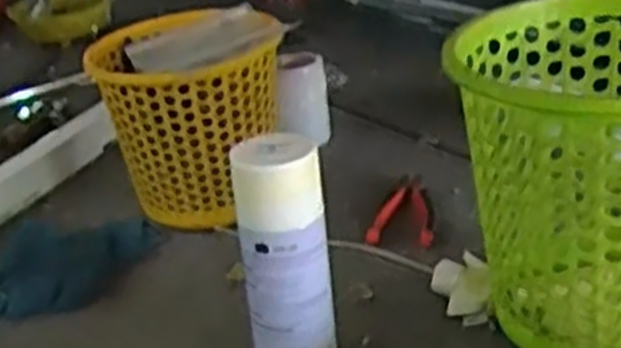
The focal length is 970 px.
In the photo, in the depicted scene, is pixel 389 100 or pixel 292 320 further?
pixel 389 100

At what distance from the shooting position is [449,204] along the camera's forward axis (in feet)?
3.52

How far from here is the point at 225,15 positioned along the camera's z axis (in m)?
1.08

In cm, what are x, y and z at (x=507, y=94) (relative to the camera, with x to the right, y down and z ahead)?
(13.4, -5.4, 67.4)

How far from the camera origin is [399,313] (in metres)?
0.90

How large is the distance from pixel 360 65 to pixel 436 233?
66.4cm

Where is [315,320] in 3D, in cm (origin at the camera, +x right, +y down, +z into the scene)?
(0.4, 11.6, 76.6)

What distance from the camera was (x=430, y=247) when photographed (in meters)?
1.00

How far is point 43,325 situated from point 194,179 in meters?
0.23

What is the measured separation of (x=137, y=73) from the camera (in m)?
1.00

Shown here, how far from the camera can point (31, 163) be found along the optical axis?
1203 millimetres

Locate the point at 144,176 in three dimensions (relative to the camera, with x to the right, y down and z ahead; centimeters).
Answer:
(-18.1, 0.3, 105.2)

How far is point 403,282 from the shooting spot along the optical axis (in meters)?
0.94

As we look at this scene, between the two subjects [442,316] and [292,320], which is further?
[442,316]

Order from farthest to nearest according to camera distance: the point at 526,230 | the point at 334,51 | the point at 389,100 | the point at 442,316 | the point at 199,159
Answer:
the point at 334,51 → the point at 389,100 → the point at 199,159 → the point at 442,316 → the point at 526,230

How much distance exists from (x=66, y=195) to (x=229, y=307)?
382 mm

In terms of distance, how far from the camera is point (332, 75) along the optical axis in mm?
1280

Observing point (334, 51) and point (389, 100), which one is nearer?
point (389, 100)

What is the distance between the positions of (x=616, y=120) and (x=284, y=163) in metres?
0.23

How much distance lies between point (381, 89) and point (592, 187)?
91.3 cm

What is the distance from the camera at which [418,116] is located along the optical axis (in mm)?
1462

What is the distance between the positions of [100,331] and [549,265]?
42.4cm

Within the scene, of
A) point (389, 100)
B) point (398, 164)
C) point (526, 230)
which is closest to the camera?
point (526, 230)
